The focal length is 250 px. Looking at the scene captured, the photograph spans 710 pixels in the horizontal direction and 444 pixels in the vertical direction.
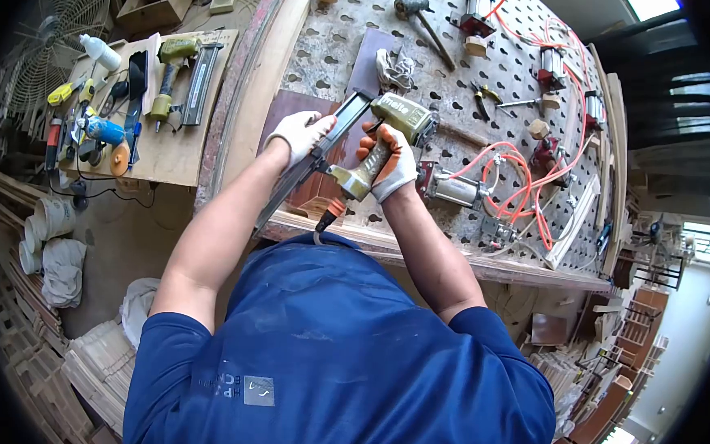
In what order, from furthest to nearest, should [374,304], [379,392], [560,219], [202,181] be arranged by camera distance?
[560,219]
[202,181]
[374,304]
[379,392]

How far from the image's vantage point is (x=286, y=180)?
0.423 m

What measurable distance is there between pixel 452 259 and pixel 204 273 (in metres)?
0.361

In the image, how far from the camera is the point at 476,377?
0.174 m

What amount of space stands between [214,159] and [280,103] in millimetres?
239

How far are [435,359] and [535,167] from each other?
0.999 metres

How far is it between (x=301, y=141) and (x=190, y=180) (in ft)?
1.315

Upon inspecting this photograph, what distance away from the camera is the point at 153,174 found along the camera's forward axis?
52.3 cm

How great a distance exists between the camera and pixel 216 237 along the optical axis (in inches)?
11.21

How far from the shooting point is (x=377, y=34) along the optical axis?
604mm

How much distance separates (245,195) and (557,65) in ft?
4.220

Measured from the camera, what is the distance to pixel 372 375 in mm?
183

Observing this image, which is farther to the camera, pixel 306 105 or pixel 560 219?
pixel 560 219

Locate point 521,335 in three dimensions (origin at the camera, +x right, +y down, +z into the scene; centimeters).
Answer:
(150.6, 105.2, 173.0)

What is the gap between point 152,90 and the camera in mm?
464

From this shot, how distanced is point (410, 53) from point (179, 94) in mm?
727

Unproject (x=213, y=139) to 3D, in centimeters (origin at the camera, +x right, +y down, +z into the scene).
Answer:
(-36.8, -21.1, 55.1)

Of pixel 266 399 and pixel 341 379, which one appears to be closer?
pixel 266 399

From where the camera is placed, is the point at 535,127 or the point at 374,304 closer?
the point at 374,304

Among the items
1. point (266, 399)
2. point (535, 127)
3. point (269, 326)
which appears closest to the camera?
point (266, 399)

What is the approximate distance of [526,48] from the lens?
706 millimetres

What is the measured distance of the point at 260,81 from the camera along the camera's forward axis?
57.1 centimetres

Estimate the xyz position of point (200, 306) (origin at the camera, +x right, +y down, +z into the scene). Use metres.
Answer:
(-0.181, 0.102, 0.241)
